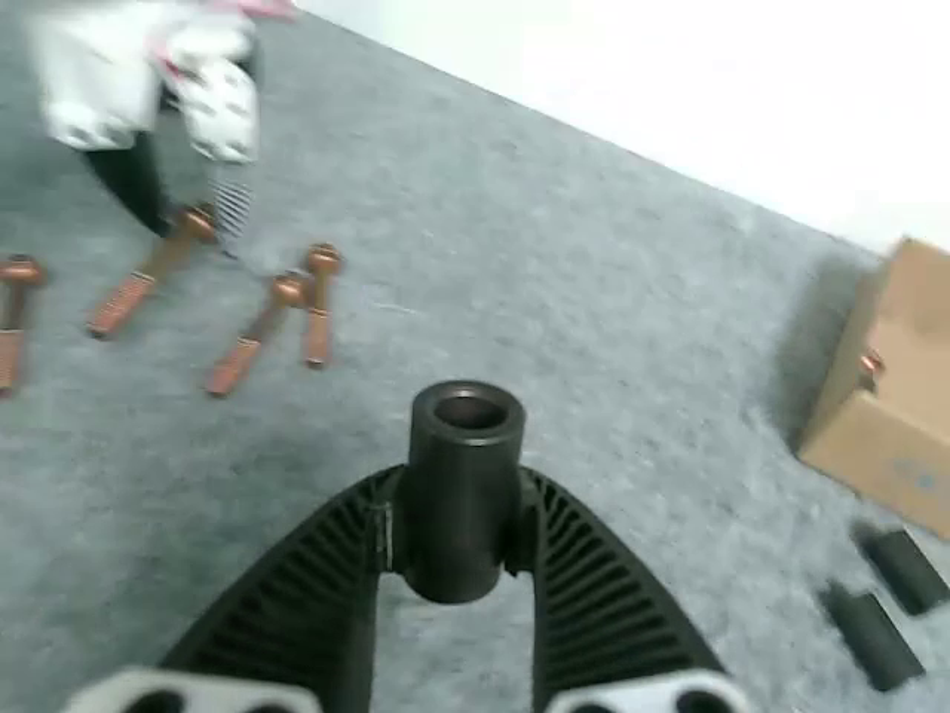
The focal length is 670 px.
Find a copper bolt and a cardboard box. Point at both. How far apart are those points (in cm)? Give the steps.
Copper bolt: at (110, 315), depth ≈ 29.3 cm
Cardboard box: at (876, 434), depth ≈ 28.8 cm
Gap in the image plane ≈ 33.5 cm
Depth gap = 29.3 - 28.8 = 0.5 cm
Straight-line distance = √(gap in the image plane² + depth gap²) = √(33.5² + 0.5²) = 33.5 cm
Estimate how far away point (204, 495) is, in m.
0.26
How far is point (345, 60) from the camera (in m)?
0.51
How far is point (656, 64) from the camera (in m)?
0.45
